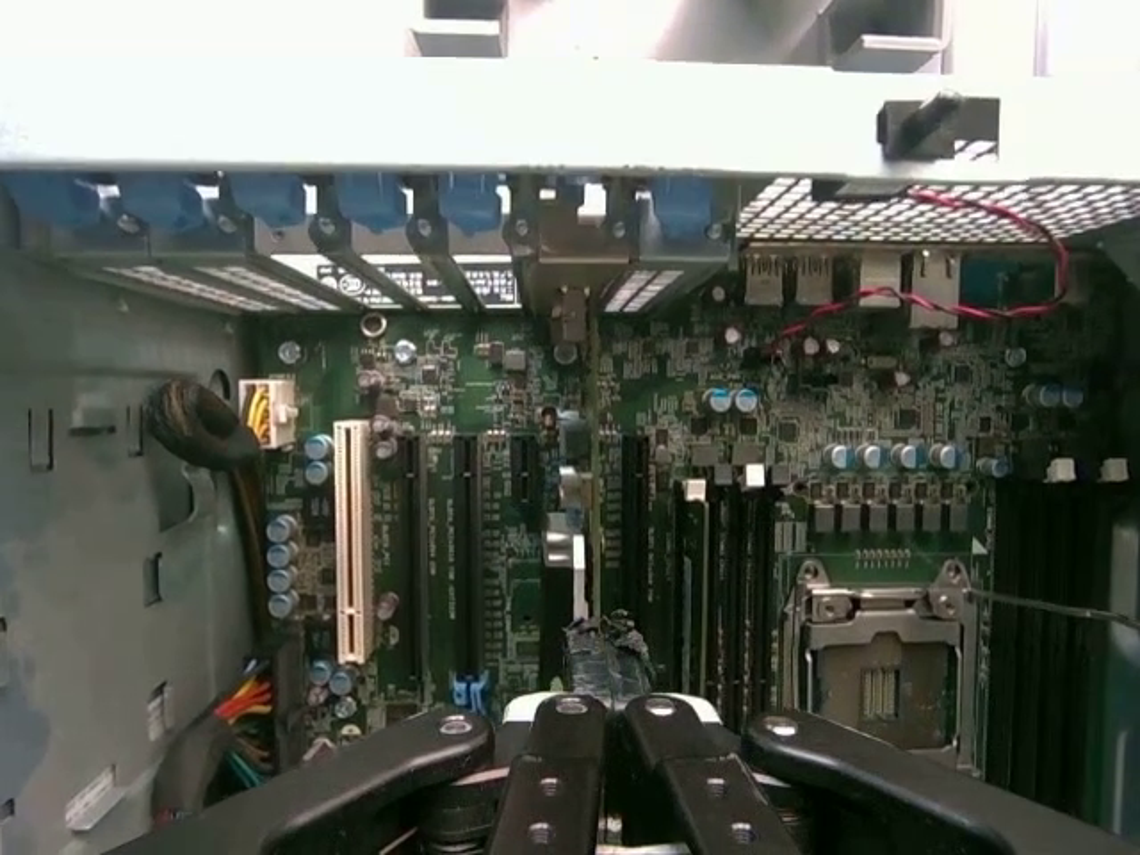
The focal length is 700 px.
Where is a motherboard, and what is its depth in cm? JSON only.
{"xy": [706, 476], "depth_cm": 26.0}
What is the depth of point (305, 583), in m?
0.258
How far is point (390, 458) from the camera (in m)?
0.255
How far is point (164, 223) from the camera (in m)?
0.139
